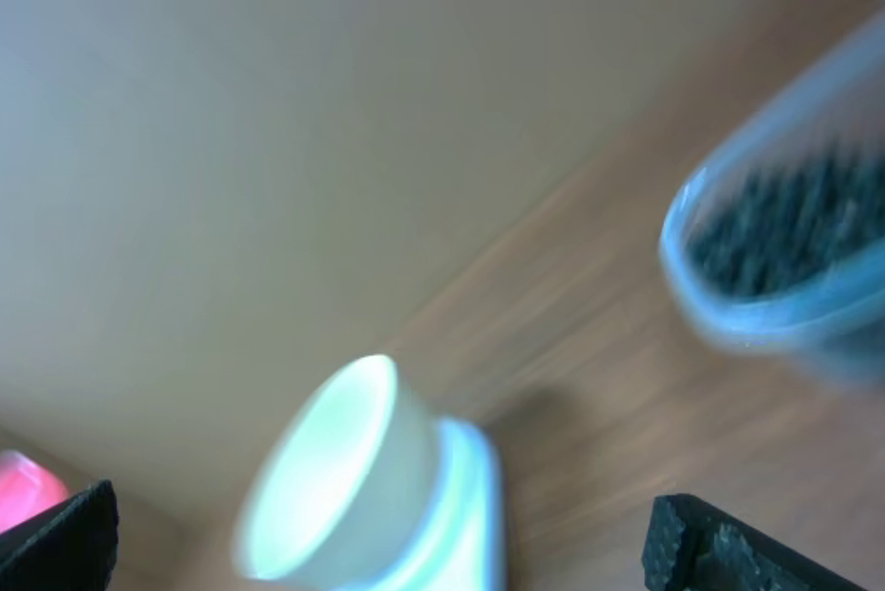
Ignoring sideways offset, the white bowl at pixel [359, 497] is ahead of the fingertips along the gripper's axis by seventeen centimetres.
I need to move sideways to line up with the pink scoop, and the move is twenty-six centimetres left.
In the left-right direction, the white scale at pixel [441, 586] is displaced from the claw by three centimetres right.
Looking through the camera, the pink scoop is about thirty-eight centimetres away.
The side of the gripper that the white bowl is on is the left.
